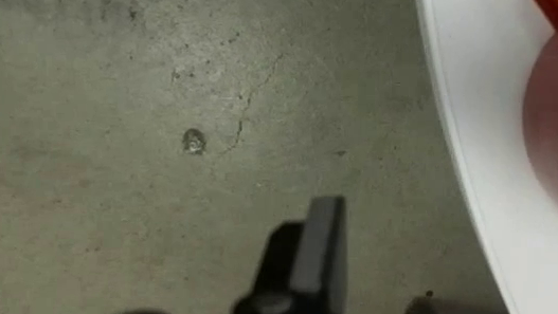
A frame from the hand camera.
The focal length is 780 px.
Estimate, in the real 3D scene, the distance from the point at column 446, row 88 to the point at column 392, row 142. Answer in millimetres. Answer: Estimated: 810 mm.
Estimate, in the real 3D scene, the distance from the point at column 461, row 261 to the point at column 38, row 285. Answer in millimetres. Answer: Estimated: 577 mm.
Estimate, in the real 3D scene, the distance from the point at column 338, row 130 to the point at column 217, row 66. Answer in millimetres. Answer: Estimated: 177 mm.
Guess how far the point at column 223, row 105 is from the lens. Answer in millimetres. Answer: The depth is 1043 mm.
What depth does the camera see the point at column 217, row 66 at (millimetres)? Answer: The depth is 1033 mm.
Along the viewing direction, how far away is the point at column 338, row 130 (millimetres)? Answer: Estimated at 1038 mm.
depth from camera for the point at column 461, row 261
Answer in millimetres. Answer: Maybe 1069 mm.
